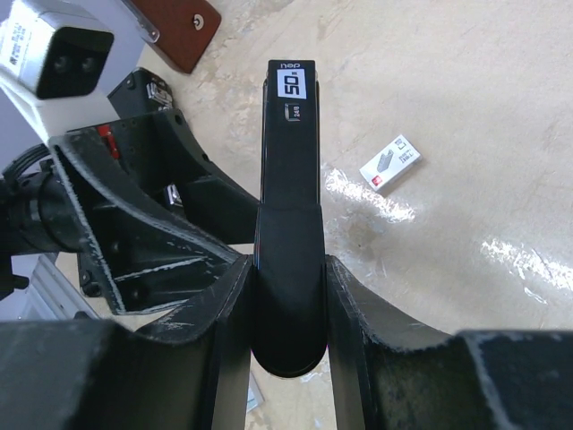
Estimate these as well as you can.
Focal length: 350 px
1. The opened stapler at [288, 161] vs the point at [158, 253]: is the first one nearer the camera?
Yes
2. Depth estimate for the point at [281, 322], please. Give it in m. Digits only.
0.125
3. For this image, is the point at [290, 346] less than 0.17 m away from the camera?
Yes
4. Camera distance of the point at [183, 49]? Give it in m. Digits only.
0.522
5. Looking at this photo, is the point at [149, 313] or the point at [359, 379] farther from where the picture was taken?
point at [149, 313]
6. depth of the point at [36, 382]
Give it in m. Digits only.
0.030
